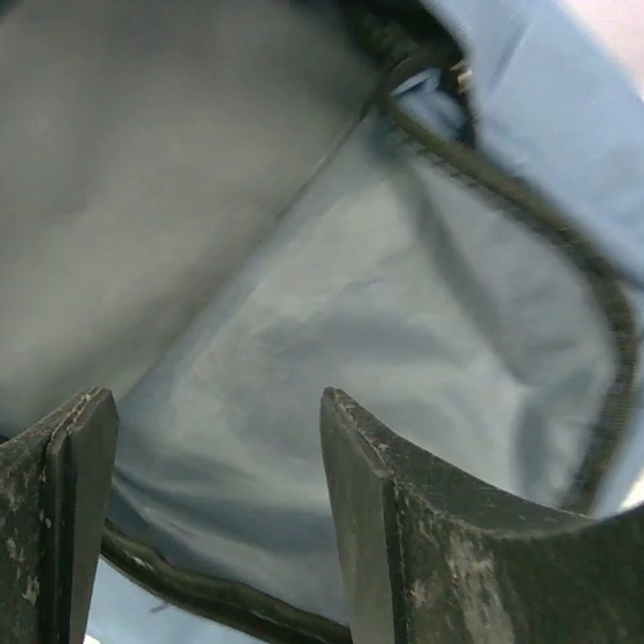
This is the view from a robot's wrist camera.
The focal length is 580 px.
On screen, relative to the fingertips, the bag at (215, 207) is higher.
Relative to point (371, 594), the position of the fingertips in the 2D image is higher.
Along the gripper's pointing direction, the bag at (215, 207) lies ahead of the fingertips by 14 centimeters.
